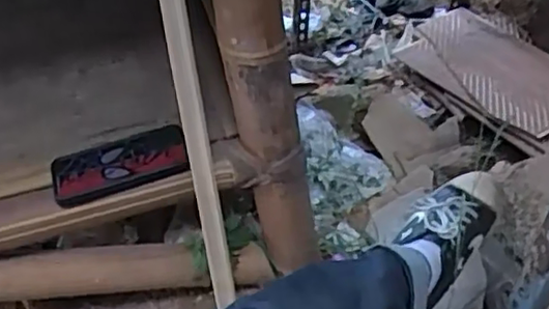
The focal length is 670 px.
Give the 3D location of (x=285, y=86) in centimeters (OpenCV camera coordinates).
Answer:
(1.2, -7.7, 76.5)

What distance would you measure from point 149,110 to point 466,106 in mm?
627

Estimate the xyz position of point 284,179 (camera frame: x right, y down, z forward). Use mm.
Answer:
(13, 32, 861)

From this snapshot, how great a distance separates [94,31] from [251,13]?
45.5 cm

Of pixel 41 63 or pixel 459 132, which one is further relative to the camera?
pixel 459 132

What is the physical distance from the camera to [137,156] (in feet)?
2.752

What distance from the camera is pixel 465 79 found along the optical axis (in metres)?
1.276

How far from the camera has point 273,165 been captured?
83.7 cm

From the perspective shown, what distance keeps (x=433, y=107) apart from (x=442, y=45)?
165 mm

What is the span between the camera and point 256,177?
84.6 centimetres

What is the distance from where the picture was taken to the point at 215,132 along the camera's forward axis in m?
0.903

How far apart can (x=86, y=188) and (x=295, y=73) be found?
0.654 metres

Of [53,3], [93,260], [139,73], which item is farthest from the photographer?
[53,3]

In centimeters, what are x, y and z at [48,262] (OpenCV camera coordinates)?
(-29.0, 13.9, 86.9)

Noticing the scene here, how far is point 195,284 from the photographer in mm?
930

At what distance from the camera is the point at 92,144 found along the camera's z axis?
0.866 meters

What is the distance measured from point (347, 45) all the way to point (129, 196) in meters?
0.776

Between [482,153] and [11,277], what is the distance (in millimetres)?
770

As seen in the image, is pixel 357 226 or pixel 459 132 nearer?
pixel 357 226

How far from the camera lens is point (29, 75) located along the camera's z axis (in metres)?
1.019

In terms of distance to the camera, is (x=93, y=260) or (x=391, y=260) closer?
(x=391, y=260)

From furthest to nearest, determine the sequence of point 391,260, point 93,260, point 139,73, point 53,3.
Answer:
1. point 53,3
2. point 139,73
3. point 93,260
4. point 391,260

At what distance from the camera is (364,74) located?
135.5 centimetres
